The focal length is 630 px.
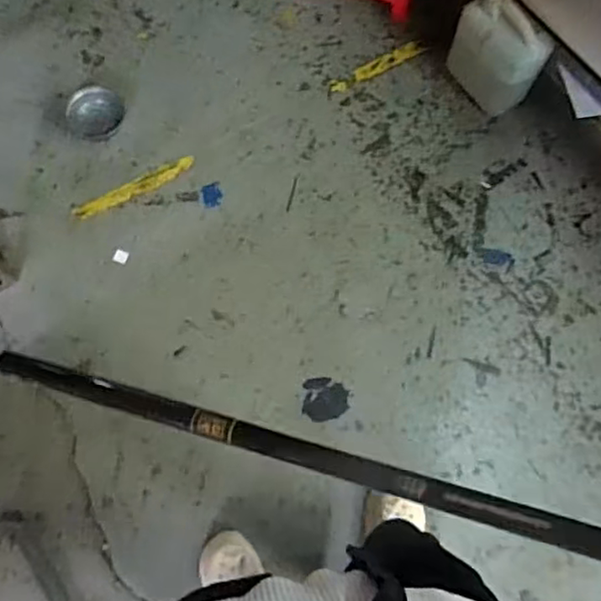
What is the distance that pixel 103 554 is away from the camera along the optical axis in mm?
1176

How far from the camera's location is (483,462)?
50.93 inches

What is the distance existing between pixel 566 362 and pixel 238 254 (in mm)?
717

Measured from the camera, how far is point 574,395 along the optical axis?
4.422 ft

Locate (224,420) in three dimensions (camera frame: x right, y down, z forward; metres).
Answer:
(-0.051, 0.080, 0.419)

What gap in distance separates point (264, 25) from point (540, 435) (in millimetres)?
1131

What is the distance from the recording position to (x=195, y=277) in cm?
136.5

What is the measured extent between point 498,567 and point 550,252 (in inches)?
26.18

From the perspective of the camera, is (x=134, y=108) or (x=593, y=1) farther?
(x=134, y=108)

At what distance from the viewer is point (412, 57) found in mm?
1543

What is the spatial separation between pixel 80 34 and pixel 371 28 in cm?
72.3

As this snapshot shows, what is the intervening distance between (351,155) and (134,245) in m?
0.543

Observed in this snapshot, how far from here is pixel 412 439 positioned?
4.347 feet

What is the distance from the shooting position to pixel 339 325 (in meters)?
1.366

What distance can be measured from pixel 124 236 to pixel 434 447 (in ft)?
2.612

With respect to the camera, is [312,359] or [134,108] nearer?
[312,359]

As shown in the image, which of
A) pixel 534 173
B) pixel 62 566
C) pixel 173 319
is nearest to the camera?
pixel 62 566

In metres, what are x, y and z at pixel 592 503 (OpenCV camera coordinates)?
(0.543, 0.381, 1.260)

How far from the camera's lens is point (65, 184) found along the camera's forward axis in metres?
1.400

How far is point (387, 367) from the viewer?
1.356 m

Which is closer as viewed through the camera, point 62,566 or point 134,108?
point 62,566

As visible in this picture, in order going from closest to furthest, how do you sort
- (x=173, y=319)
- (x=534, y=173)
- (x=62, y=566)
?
(x=62, y=566), (x=173, y=319), (x=534, y=173)

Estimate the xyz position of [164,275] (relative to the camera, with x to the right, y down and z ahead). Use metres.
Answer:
(-0.300, -0.056, 1.359)
